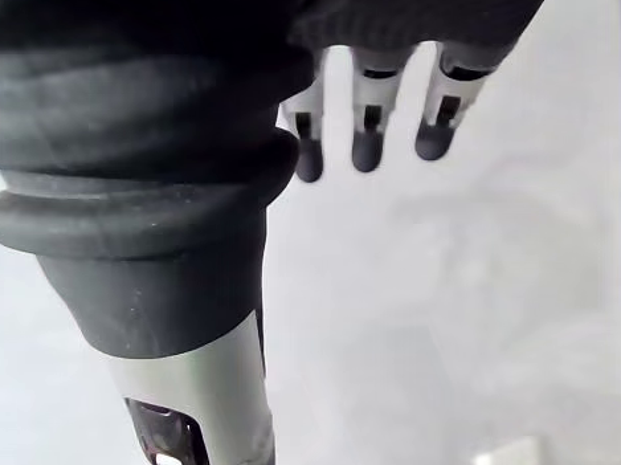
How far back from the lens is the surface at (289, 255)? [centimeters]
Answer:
37.6
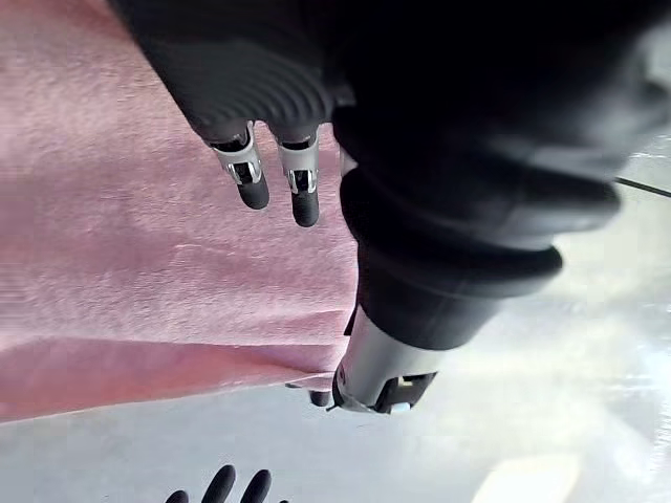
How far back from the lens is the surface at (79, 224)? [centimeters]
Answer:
20.9
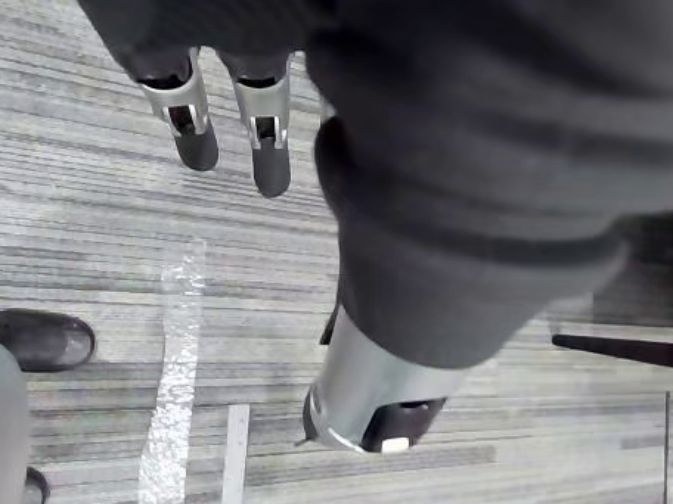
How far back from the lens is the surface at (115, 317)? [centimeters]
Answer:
54.5
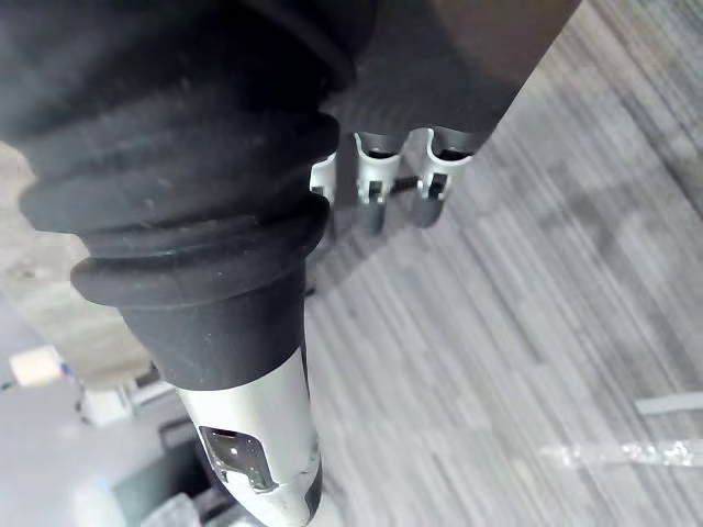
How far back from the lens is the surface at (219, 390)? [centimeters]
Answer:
6.8
